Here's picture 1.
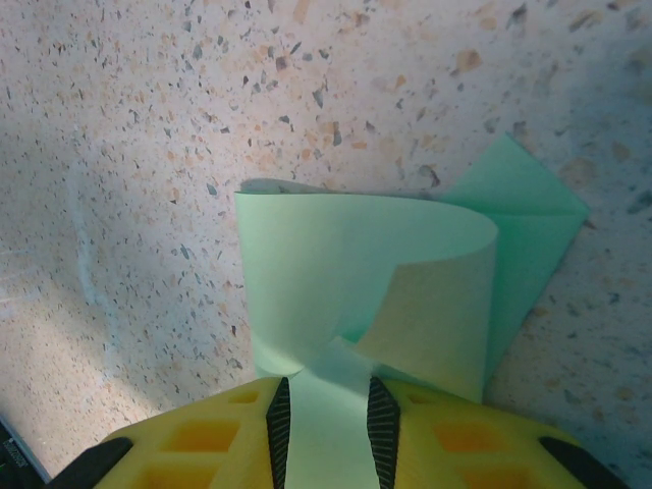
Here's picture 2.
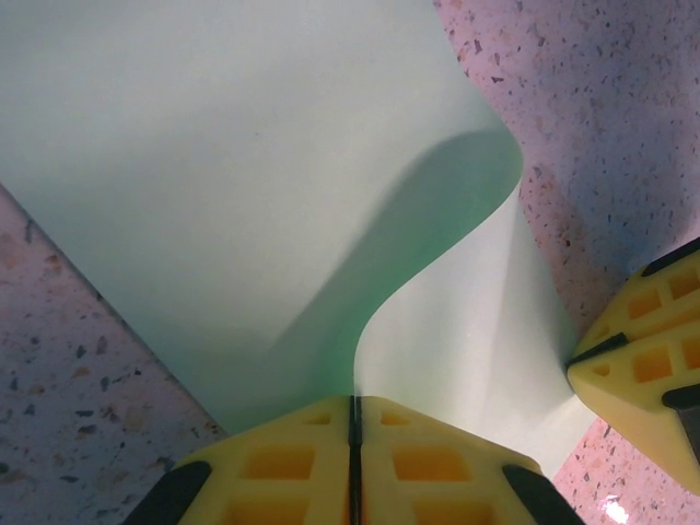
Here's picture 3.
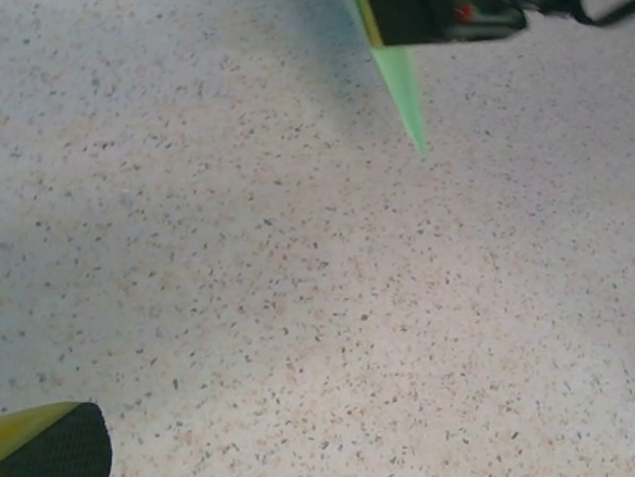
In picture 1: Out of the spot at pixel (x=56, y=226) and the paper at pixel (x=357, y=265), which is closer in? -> The paper at pixel (x=357, y=265).
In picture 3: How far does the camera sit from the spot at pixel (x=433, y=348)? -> Around 32.8 cm.
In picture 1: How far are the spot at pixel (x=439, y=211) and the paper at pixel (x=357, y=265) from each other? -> Around 2.2 cm.
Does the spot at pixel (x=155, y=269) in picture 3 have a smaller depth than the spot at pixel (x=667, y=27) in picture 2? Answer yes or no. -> No.
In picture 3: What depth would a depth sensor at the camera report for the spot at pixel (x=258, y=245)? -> Around 31.6 cm.
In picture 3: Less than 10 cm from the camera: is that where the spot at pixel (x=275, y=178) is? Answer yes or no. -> No.
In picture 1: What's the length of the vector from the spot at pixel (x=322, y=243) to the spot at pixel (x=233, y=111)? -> Around 4.0 cm.
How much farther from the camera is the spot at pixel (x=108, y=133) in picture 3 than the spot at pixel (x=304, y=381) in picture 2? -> 21.8 cm.
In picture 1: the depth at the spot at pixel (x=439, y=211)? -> Around 7.2 cm.
